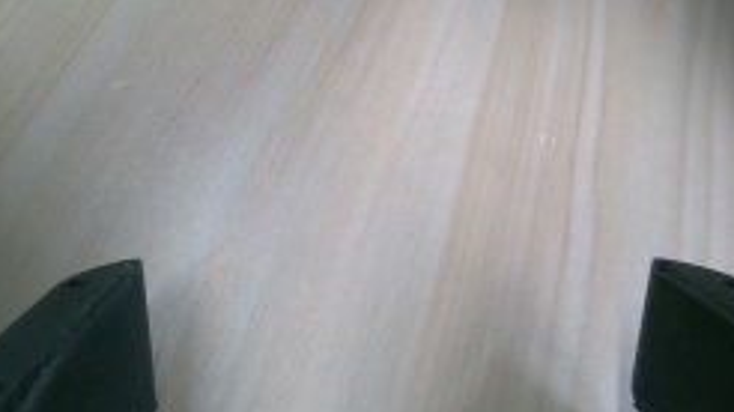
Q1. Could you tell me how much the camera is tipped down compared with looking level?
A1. ~58°

